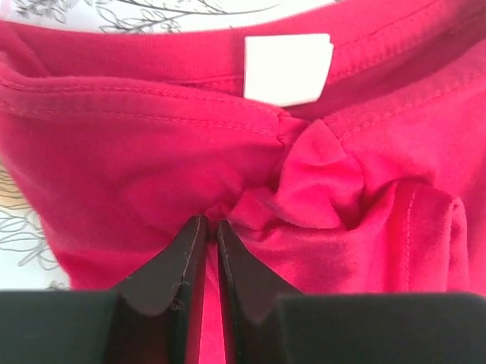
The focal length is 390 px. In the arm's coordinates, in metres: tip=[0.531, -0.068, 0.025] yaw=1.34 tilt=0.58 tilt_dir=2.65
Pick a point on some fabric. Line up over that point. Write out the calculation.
Fabric: pixel (389, 184)
Going straight down, the gripper lands at: (208, 227)
Gap right in the image ~ 0.063 m
Gap up in the image ~ 0.020 m
Image right, in the arm's axes = (cos(yaw), sin(yaw)) = (cos(1.34), sin(1.34)) = (0.229, 0.973)
Image up, in the arm's axes = (-sin(yaw), cos(yaw)) = (-0.973, 0.229)
Move = gap right * image right + gap up * image up = 0.063 * (0.229, 0.973) + 0.020 * (-0.973, 0.229) = (-0.005, 0.066) m
Target = tip + move = (0.531, -0.068) + (-0.005, 0.066) = (0.526, -0.002) m
Length of the move = sqrt((-0.005)**2 + 0.066**2) = 0.066 m
Lined up before the move (within 0.02 m)? 0.066 >= 0.02, so no
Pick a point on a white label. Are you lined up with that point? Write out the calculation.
White label: pixel (287, 67)
Going straight down, the gripper lands at: (208, 227)
Gap right in the image ~ 0.026 m
Gap up in the image ~ 0.060 m
Image right, in the arm's axes = (cos(yaw), sin(yaw)) = (cos(1.34), sin(1.34)) = (0.229, 0.973)
Image up, in the arm's axes = (-sin(yaw), cos(yaw)) = (-0.973, 0.229)
Move = gap right * image right + gap up * image up = 0.026 * (0.229, 0.973) + 0.060 * (-0.973, 0.229) = (-0.052, 0.039) m
Target = tip + move = (0.531, -0.068) + (-0.052, 0.039) = (0.479, -0.029) m
Length of the move = sqrt((-0.052)**2 + 0.039**2) = 0.065 m
Lined up (within 0.02 m)? 0.065 >= 0.02, so no
